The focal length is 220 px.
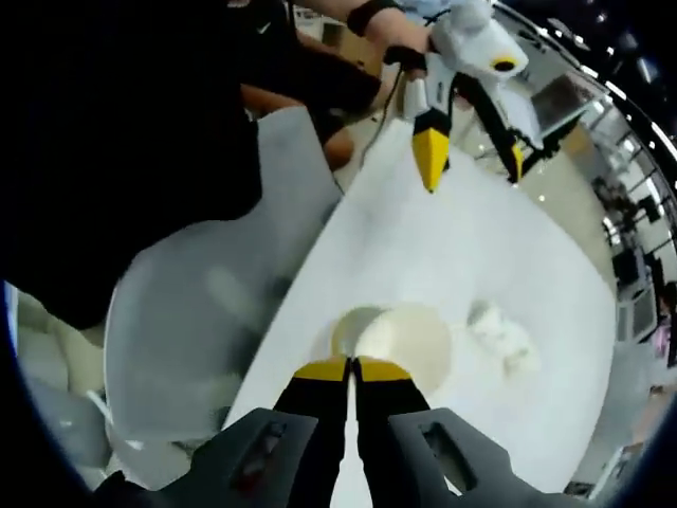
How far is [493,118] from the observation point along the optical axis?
0.17 meters

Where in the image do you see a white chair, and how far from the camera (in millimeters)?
(201, 318), 202 millimeters

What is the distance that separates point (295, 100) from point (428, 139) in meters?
0.59

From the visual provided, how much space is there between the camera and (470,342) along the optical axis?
29.6 centimetres

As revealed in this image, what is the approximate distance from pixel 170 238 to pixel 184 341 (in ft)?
0.39

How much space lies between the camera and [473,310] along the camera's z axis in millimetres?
315

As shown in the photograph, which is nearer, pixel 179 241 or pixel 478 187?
pixel 179 241

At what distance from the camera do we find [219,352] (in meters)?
0.23

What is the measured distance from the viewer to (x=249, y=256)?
0.785 ft

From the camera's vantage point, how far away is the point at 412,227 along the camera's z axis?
0.35 meters

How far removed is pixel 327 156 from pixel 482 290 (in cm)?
52.6

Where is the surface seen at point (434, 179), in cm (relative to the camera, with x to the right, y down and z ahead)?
(5.9, -5.5, 14.4)

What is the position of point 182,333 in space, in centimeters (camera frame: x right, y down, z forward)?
(-18.1, 8.3, 18.2)

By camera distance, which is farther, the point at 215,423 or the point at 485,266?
the point at 485,266

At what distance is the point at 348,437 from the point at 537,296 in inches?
17.52

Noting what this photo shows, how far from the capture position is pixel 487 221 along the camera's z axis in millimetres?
385

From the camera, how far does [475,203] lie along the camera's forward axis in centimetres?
39.5

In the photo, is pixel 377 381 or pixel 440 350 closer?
pixel 377 381
